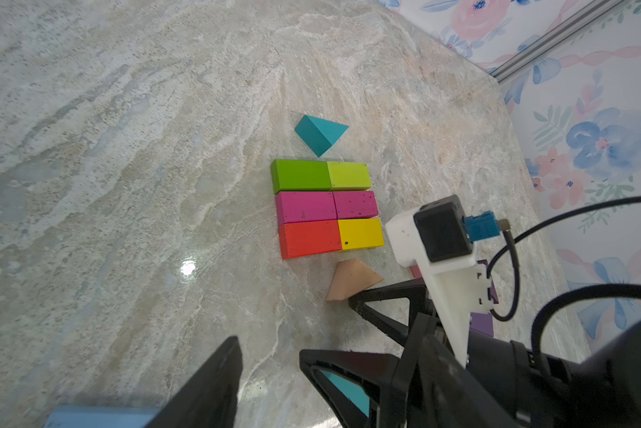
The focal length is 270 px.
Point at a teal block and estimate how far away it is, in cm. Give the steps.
Location: (321, 132)
Opposite edges: (307, 115), (334, 143)
Size in the image = √((334 − 307)² + (143 − 115)²) = 39 px
True size ≈ 3.9 cm
Distance from the camera = focal length × true size ÷ size in the image = 270 × 3.9 ÷ 39 = 27.0 cm
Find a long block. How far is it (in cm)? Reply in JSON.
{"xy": [305, 238], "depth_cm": 24.8}
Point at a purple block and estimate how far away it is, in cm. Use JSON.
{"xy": [302, 206], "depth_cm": 25.8}
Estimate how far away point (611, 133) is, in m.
0.586
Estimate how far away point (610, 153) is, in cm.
58.5
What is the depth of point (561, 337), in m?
0.501
